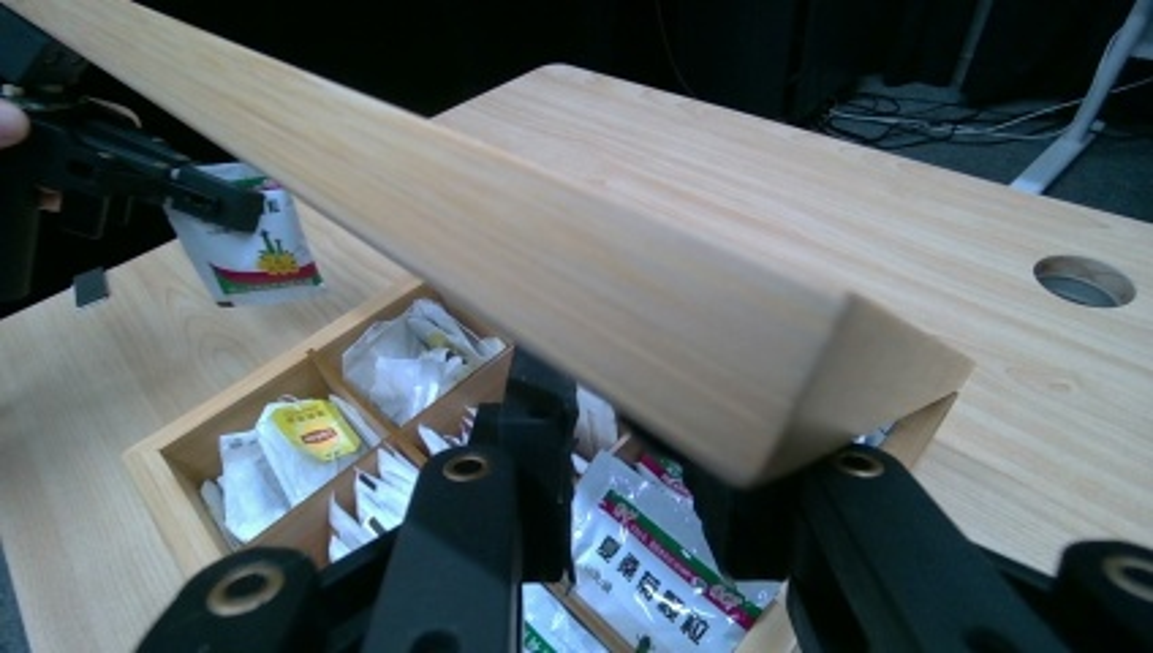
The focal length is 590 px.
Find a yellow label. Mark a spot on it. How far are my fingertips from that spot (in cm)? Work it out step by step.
Where the fingertips would meet: at (622, 360), depth ≈ 11.2 cm
Yellow label: at (311, 423), depth ≈ 24.5 cm
Ahead = object depth - fingertip depth = 24.5 - 11.2 = 13.3 cm
Right of the fingertips ≈ -11.8 cm
Down from the fingertips ≈ 3.4 cm
Total distance = √(ahead² + right² + down²) = √(13.3² + (-11.8)² + 3.4²) = 18.1 cm
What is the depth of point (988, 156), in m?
1.880
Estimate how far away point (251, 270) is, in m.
0.331
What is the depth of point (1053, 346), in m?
0.320
